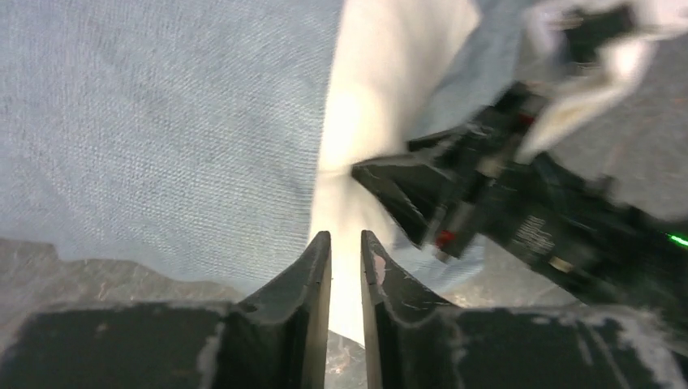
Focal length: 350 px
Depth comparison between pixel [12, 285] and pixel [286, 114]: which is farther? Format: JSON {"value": "pixel [12, 285]"}
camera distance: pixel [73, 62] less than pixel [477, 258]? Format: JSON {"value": true}
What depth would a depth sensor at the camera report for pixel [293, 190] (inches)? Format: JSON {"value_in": 8.9}
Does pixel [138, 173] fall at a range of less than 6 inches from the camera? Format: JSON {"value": false}
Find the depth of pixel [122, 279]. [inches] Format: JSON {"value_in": 16.7}
